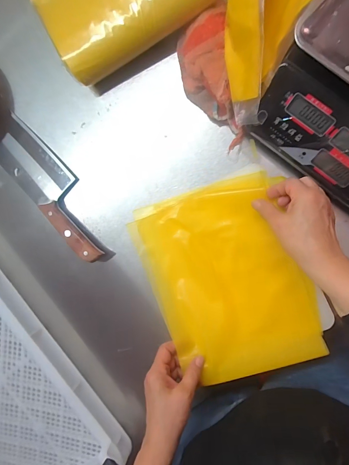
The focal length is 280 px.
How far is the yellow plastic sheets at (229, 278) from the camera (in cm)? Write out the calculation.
Endpoints: (198, 187), (255, 375)
Real size ≈ 28.7 cm
Size in the image = sqrt((255 - 198)^2 + (375 - 187)^2) = 196 px
Distance from the camera = focal length * real size / size in the image = 280 * 28.7 / 196 = 41.0 cm
